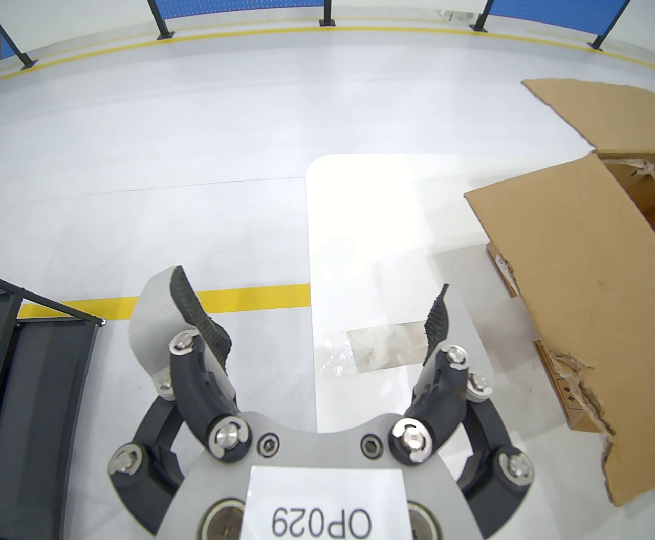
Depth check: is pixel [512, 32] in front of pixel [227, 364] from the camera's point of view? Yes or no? no
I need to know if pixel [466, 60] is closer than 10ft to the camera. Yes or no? yes
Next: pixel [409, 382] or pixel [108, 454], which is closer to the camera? pixel [409, 382]
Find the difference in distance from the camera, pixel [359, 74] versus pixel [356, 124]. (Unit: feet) about 0.8ft
